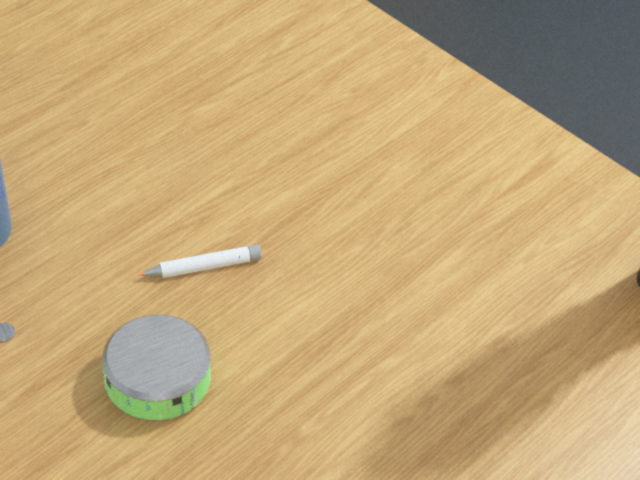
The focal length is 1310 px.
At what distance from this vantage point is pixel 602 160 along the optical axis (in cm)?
125.8

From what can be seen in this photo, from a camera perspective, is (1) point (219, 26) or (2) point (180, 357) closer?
(2) point (180, 357)

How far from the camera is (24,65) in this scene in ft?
4.265

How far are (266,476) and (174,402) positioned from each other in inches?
3.58

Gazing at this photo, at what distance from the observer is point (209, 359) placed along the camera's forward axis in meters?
1.033

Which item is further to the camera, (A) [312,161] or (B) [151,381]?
(A) [312,161]

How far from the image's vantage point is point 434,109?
1.293 meters

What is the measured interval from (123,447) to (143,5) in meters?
0.546

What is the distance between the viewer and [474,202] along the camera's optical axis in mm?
1210

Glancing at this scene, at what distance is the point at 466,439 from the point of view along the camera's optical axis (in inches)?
40.76

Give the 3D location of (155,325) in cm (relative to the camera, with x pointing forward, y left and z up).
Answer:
(104.8, 13.2, -6.8)

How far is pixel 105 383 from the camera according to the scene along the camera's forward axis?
1.033 meters

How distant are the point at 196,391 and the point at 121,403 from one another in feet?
0.194

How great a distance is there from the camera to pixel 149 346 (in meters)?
1.034

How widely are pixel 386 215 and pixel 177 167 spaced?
0.656 ft

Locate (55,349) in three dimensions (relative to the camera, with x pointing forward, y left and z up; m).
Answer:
(1.070, 0.216, -0.089)

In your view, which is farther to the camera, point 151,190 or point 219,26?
point 219,26

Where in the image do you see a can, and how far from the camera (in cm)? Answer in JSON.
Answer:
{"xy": [156, 367], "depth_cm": 102.1}
